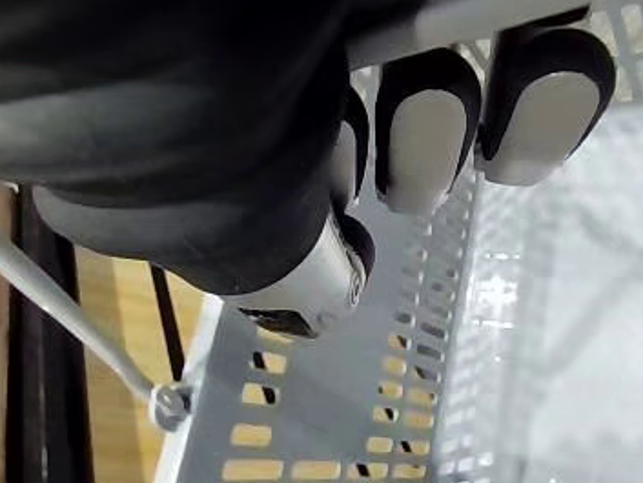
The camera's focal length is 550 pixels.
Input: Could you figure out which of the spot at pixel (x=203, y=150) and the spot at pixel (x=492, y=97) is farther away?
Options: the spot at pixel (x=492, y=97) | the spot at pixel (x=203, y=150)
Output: the spot at pixel (x=492, y=97)
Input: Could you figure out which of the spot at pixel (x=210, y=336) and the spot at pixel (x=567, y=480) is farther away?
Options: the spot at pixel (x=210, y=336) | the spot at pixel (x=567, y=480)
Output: the spot at pixel (x=567, y=480)
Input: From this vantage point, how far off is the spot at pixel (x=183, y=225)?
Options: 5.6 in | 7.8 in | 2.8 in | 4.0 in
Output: 2.8 in
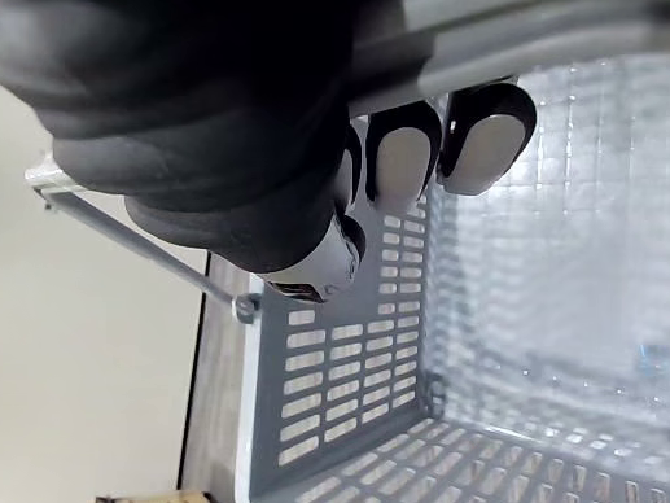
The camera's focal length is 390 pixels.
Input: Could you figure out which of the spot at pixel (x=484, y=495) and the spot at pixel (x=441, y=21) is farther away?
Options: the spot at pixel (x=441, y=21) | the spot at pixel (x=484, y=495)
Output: the spot at pixel (x=484, y=495)
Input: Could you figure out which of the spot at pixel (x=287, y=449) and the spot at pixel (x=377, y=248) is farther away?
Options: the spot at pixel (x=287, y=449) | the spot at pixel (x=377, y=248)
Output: the spot at pixel (x=377, y=248)
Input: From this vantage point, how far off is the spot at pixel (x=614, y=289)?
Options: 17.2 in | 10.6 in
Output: 10.6 in
